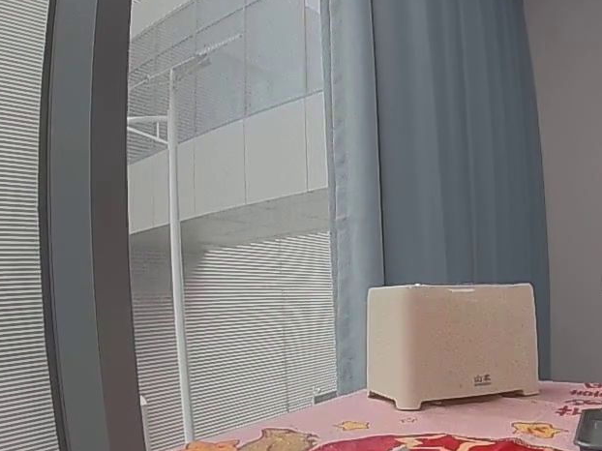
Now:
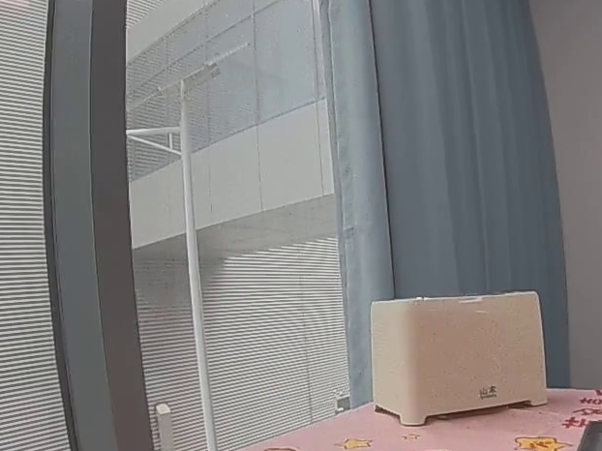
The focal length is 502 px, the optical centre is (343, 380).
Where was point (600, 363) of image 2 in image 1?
[581, 363]
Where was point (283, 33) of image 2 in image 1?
[282, 23]
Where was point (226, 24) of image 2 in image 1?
[227, 11]
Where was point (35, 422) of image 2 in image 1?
[22, 401]
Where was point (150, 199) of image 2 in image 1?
[137, 188]
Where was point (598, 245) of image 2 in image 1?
[582, 248]
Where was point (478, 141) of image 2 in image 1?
[469, 140]
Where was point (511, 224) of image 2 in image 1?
[498, 223]
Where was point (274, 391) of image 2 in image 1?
[261, 379]
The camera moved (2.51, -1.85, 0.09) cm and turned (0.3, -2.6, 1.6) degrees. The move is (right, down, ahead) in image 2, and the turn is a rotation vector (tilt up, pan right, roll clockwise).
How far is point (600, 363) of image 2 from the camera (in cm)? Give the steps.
Same point in image 1: (581, 363)
Lens distortion: too large to triangulate
Estimated depth: about 252.3 cm
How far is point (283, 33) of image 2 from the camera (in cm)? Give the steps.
Same point in image 1: (282, 23)
Lens distortion: too large to triangulate
Estimated depth: about 117.2 cm
